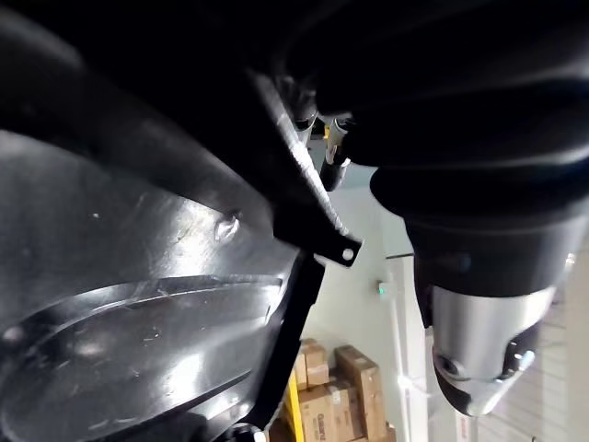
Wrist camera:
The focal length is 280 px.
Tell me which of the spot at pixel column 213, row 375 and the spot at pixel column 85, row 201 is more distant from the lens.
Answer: The spot at pixel column 213, row 375.
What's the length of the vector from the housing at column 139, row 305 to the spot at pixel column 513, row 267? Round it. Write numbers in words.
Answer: Nine centimetres.
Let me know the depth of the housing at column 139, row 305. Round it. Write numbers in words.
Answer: Seven centimetres.
